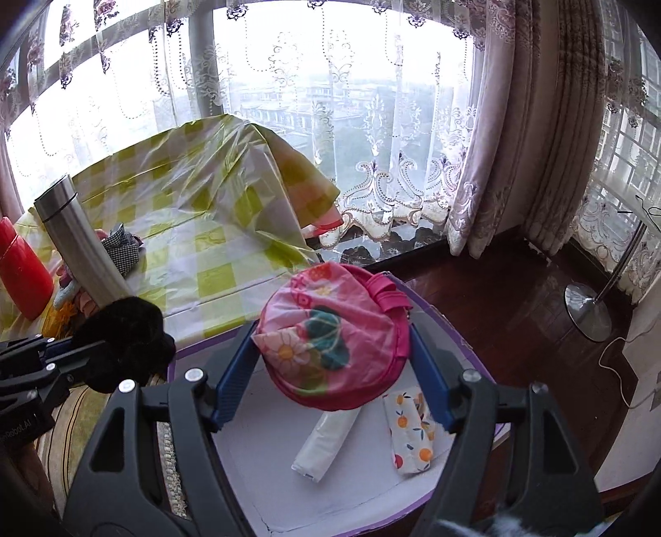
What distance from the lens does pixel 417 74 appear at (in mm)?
691

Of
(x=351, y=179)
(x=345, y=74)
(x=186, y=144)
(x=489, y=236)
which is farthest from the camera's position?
(x=489, y=236)

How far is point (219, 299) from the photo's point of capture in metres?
0.309

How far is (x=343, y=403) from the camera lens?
3.59 inches

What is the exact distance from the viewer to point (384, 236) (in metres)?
1.079

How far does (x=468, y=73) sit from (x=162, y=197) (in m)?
1.151

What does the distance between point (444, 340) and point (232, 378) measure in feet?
0.843

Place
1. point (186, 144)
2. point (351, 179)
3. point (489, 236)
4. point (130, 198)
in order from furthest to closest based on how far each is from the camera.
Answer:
1. point (489, 236)
2. point (351, 179)
3. point (186, 144)
4. point (130, 198)

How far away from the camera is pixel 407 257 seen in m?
1.216

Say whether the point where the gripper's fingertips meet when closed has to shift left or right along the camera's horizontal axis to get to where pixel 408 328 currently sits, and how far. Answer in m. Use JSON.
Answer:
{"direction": "right", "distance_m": 0.034}

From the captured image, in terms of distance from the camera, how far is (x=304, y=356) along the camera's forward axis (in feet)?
0.311

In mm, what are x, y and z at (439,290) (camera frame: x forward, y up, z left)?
(1125, -157, -497)

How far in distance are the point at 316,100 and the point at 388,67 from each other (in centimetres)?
27.5

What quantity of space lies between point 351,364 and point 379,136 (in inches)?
35.13

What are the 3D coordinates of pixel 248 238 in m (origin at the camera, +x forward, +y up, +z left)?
(0.398, 0.030, 0.140)

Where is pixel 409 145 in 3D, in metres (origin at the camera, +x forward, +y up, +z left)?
(0.922, 0.448, -0.302)

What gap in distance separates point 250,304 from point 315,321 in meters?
0.223

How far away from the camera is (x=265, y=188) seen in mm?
379

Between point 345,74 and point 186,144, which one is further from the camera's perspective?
point 345,74

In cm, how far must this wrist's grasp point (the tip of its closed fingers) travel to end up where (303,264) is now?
22.6

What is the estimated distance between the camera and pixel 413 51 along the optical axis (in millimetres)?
621

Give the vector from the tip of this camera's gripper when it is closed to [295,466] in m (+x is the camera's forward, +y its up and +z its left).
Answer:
(0.081, -0.199, 0.045)

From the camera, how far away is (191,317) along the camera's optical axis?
285mm

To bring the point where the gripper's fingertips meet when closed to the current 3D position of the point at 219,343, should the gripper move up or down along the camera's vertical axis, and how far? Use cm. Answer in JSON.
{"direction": "down", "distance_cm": 6.4}

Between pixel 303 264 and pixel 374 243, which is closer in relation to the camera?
pixel 303 264

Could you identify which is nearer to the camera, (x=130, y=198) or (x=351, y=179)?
(x=130, y=198)

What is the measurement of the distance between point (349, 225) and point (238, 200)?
73.2 centimetres
